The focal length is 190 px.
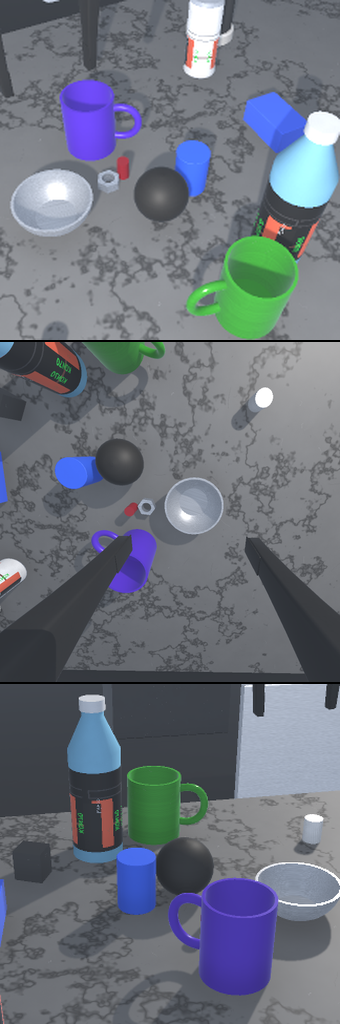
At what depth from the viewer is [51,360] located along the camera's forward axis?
22.0cm

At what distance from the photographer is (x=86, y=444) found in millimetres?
316

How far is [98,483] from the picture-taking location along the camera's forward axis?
13.15 inches

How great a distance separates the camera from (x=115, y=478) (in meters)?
0.267

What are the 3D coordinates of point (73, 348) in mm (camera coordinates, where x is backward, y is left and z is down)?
(-278, 130, -228)

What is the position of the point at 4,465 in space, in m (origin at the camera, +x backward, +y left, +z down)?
(-0.340, 0.265, -0.076)

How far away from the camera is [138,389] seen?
28.4 centimetres

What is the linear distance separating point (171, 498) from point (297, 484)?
0.219 m

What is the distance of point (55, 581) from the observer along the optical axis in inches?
15.92

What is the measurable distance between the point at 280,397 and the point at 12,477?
44.8cm

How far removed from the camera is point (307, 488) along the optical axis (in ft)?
0.986

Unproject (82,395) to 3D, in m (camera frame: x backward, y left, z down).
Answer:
(-0.295, 0.127, -0.173)

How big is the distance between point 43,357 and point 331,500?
44.9 centimetres

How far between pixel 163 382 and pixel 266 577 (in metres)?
0.300

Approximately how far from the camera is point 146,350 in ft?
0.811

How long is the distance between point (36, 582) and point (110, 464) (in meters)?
0.316

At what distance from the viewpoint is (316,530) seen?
12.65 inches
